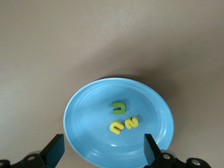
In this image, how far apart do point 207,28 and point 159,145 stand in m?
0.210

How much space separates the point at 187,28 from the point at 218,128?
192mm

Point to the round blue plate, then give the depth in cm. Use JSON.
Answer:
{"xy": [83, 115], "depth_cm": 26.4}

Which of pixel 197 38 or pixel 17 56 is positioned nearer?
pixel 197 38

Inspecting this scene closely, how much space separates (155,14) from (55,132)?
29.4cm

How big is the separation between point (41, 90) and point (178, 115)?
0.263m

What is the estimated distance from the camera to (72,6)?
206 millimetres

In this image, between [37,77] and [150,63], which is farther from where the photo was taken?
[37,77]

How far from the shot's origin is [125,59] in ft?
0.741

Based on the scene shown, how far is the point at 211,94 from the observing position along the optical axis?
0.760 feet

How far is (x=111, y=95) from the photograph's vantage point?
244 mm

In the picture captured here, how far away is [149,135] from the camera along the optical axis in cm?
14.2

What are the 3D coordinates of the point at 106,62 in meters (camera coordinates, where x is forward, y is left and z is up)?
(0.230, 0.010, 0.039)

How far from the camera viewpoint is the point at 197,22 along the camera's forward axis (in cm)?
19.8

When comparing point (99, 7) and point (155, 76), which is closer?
point (99, 7)

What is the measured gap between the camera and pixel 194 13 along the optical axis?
195 mm

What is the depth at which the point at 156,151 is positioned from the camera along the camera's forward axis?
0.115 meters

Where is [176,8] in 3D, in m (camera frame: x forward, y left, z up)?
(0.195, -0.091, 0.112)
